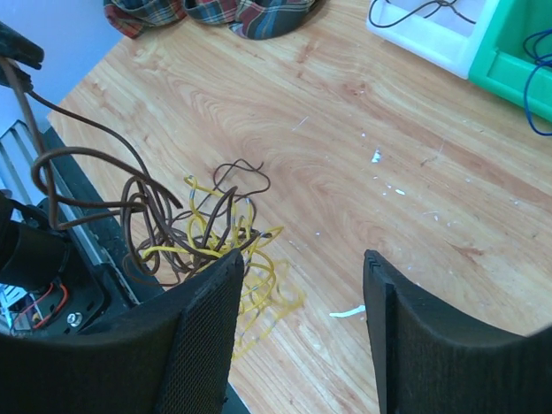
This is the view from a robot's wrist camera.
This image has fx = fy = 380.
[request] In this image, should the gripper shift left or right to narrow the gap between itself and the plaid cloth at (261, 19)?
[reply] left
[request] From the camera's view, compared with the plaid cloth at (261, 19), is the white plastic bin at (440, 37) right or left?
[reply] right
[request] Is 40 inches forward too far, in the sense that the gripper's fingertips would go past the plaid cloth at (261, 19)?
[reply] yep
